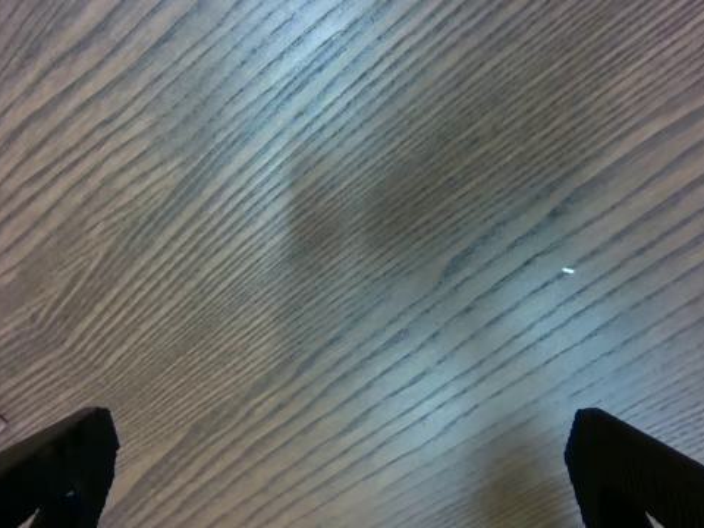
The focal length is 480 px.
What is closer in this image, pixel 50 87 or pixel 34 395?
pixel 50 87

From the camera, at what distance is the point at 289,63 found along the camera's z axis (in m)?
0.173

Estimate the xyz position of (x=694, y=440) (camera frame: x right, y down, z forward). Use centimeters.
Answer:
(15.2, 7.9, 21.6)

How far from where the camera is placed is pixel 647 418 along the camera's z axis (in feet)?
0.701

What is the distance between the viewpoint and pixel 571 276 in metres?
0.194

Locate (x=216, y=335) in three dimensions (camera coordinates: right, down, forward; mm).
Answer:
(-62, 32, 215)

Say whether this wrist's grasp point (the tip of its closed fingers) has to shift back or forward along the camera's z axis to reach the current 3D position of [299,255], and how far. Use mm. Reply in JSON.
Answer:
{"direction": "forward", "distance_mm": 104}

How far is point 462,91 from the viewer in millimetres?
172

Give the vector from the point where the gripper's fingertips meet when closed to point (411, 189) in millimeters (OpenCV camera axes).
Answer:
(27, -63, 91)

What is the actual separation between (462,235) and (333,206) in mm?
53

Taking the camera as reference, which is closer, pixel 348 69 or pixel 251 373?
pixel 348 69

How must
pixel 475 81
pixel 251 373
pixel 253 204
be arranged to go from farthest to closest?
pixel 251 373 > pixel 253 204 > pixel 475 81

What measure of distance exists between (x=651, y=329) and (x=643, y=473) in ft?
0.486

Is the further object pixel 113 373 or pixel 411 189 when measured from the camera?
pixel 113 373

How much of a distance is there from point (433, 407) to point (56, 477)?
171 millimetres

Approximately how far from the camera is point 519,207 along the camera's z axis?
185 millimetres

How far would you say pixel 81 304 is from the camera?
0.703 feet

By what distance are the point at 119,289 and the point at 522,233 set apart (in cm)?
17.5

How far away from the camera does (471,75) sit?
0.557 feet

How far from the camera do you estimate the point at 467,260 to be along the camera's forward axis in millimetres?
194

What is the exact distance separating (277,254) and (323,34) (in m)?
0.086

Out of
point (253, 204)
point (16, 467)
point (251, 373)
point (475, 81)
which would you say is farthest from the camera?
point (251, 373)

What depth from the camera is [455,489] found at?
0.773ft

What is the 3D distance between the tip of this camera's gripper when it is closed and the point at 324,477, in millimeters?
162

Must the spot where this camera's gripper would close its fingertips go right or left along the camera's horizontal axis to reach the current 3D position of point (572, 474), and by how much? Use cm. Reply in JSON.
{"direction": "right", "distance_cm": 4.8}

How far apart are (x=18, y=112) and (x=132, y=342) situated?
109mm

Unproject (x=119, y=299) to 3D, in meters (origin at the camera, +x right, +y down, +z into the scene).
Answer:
(-0.106, 0.016, 0.212)
